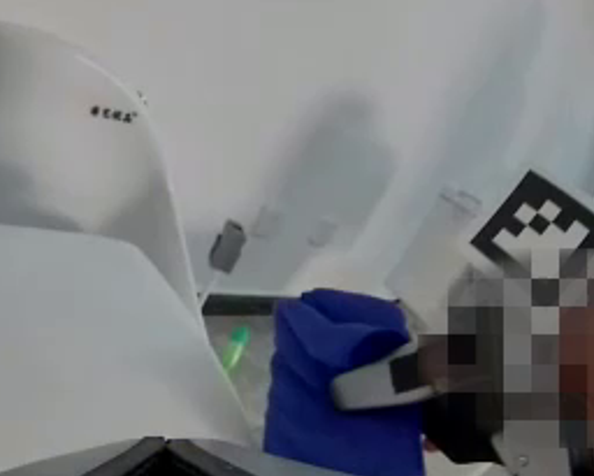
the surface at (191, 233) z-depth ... 87.0 centimeters
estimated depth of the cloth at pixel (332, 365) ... 21.7 centimeters
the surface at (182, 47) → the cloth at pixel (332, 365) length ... 64.1 centimeters
